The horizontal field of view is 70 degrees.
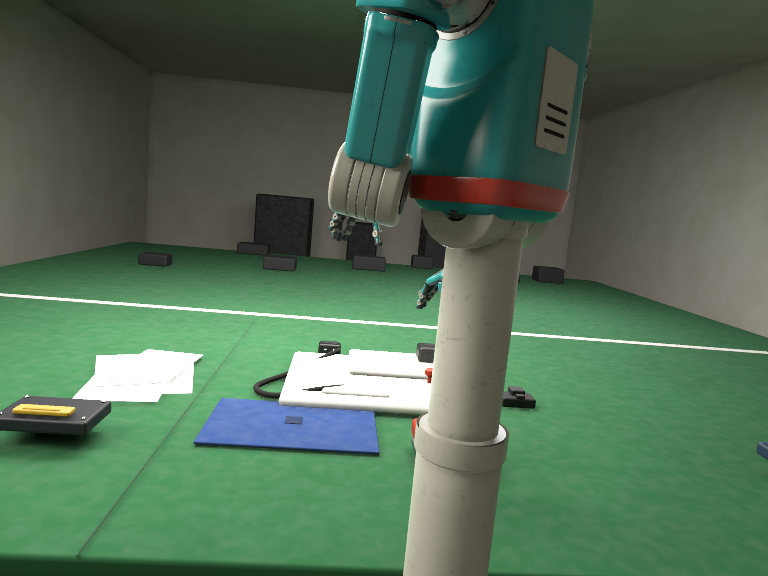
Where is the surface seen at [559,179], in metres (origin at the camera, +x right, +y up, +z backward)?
(0.204, 0.126, -0.639)

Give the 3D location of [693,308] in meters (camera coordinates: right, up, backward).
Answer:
(3.255, -0.216, -5.786)

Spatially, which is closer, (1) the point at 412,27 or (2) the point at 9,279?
(1) the point at 412,27

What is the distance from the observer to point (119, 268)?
13.368 ft

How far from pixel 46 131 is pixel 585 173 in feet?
23.965

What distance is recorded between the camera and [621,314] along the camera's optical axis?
13.520 ft

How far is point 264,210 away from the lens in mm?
7538

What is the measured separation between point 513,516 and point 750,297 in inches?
191.83

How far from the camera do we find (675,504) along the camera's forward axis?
52.68 inches

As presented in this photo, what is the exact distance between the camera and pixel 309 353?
2197 millimetres

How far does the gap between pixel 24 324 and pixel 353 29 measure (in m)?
4.156

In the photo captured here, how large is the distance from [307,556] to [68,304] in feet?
7.703

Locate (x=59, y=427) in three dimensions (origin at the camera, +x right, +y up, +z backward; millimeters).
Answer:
(-766, -329, -1299)

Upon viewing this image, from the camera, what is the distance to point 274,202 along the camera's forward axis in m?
7.530

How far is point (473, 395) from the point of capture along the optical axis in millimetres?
650

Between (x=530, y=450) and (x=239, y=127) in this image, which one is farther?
(x=239, y=127)

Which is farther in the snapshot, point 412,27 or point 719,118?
point 719,118

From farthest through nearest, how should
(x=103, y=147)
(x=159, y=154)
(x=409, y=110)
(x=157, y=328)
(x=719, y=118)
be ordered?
(x=159, y=154) → (x=103, y=147) → (x=719, y=118) → (x=157, y=328) → (x=409, y=110)

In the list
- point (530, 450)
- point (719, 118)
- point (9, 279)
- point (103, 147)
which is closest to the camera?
point (530, 450)

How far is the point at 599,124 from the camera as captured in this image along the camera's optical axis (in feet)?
27.349

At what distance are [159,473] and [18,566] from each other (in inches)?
13.15

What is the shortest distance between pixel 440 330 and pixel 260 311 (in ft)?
8.230

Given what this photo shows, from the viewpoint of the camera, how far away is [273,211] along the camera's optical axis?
754.8 centimetres
